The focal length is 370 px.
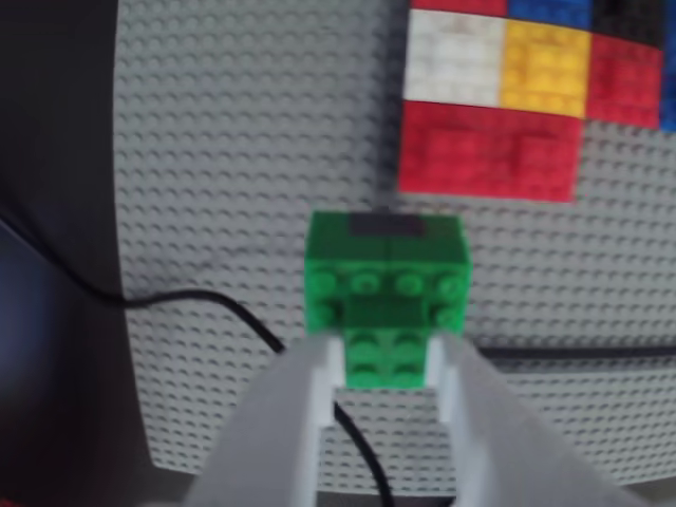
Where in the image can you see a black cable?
(192, 296)

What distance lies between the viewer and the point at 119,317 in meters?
0.20

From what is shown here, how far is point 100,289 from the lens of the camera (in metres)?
0.20
